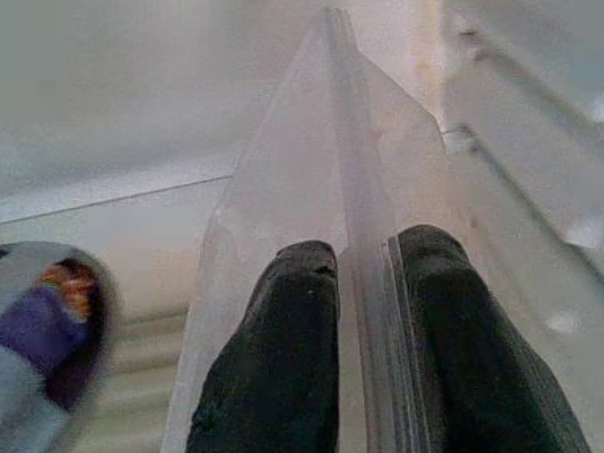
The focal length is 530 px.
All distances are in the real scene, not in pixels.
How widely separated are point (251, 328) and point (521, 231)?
0.746 ft

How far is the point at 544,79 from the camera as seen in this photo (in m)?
0.218

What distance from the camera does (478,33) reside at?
0.268 m

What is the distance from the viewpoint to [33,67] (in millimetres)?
295

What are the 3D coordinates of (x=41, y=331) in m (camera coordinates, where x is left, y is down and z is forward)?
(0.105, 0.042, 0.217)

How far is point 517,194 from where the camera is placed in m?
0.262

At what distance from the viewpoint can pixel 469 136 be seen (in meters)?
0.307

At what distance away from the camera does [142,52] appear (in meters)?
0.294

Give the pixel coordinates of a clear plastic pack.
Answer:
[320, 136]

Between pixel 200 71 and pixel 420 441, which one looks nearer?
pixel 420 441

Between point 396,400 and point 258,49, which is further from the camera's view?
point 258,49

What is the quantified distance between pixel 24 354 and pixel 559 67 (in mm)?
237

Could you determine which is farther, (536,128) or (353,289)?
(536,128)

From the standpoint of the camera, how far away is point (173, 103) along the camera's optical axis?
31.1 centimetres

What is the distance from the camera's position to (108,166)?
331 millimetres

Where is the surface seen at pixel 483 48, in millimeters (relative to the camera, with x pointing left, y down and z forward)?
(-93, -91, 266)

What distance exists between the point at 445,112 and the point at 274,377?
28.9 cm

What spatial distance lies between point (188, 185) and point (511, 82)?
197 mm
